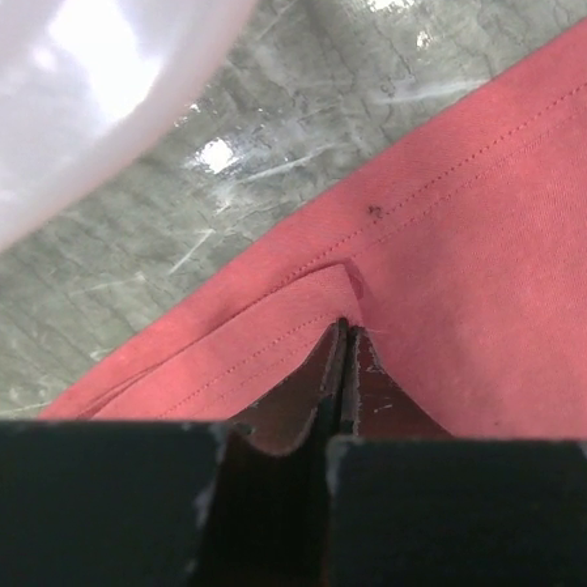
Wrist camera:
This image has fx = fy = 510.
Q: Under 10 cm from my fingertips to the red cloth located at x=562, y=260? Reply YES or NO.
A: YES
